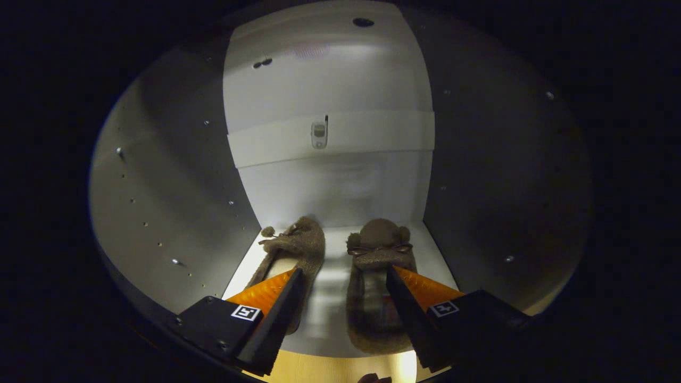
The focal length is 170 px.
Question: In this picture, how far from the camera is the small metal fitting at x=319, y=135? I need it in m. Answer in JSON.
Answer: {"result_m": 0.246}

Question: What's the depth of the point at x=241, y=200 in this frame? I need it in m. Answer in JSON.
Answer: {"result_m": 0.286}

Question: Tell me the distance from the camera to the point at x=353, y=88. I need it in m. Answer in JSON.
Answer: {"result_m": 0.206}

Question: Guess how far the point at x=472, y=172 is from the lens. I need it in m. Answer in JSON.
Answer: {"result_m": 0.158}

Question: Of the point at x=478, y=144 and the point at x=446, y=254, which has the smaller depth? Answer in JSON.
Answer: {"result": "point at x=478, y=144"}

